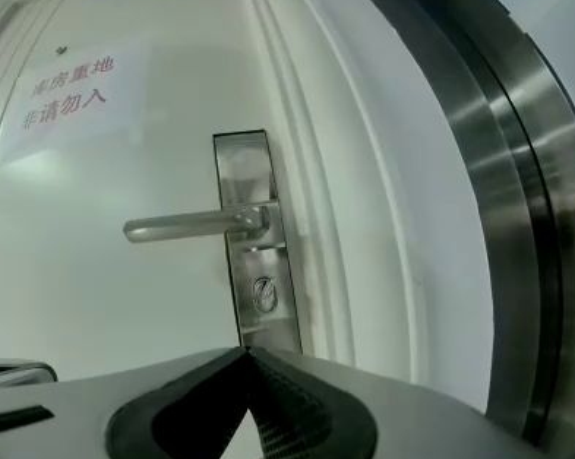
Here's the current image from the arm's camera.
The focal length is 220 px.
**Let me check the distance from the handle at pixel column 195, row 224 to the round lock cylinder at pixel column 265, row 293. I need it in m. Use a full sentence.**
A straight line from the handle at pixel column 195, row 224 to the round lock cylinder at pixel column 265, row 293 would be 0.111 m long.

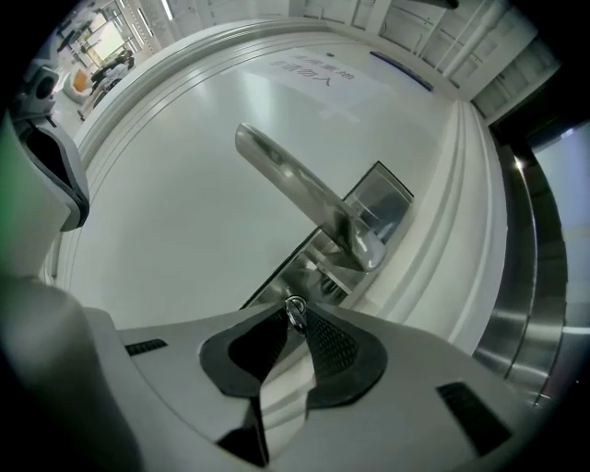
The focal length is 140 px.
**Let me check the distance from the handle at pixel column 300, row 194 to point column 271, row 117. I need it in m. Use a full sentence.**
A straight line from the handle at pixel column 300, row 194 to point column 271, row 117 would be 0.177 m long.

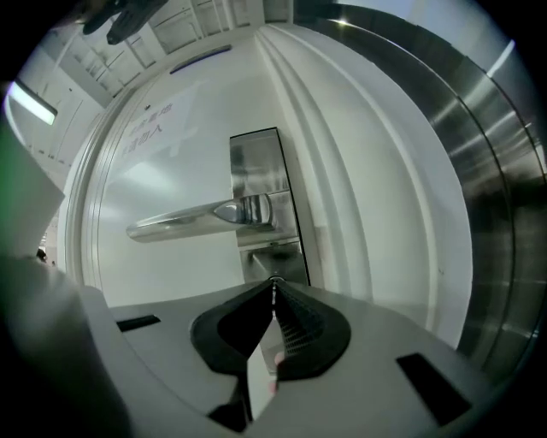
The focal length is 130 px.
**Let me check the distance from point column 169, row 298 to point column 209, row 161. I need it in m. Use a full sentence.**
A straight line from point column 169, row 298 to point column 209, row 161 would be 0.208 m long.

